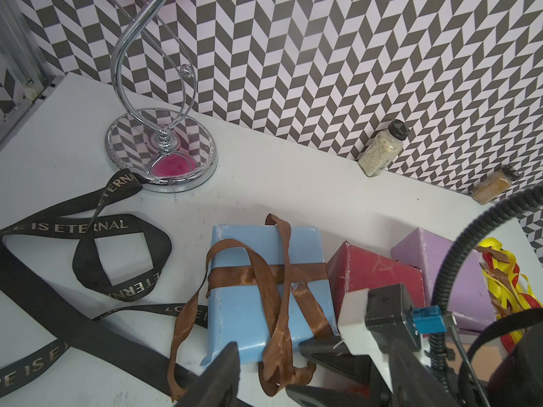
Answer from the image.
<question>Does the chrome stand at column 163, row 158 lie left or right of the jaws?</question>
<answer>left</answer>
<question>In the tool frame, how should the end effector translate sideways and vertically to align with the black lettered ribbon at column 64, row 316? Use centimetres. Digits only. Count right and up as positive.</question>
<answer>[-24.1, -10.9]</answer>
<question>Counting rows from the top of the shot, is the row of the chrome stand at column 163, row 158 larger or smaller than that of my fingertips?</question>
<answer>smaller</answer>
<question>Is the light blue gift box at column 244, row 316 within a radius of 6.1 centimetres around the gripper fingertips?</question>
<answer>no</answer>
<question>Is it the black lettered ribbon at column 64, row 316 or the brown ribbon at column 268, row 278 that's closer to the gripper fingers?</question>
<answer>brown ribbon</answer>
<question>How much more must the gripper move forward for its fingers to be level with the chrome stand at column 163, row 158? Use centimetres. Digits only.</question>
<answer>28.7</answer>
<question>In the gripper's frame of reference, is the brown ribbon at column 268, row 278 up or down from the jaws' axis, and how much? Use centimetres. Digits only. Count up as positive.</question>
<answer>-8.6</answer>
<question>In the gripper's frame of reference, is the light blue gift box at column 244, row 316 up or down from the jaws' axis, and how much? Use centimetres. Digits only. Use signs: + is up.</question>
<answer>-10.4</answer>
